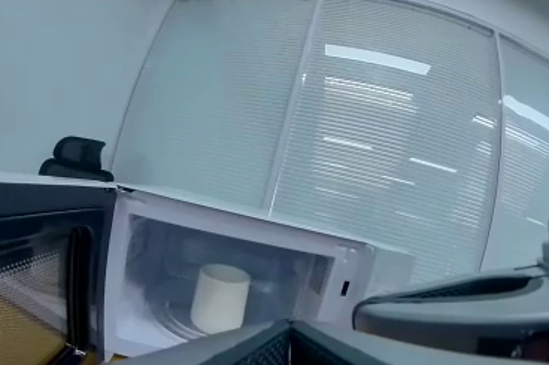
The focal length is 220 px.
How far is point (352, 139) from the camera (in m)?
1.052
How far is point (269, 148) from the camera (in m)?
1.124
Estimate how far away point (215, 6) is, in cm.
122.9
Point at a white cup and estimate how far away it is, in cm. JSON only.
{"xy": [221, 291], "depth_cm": 31.9}
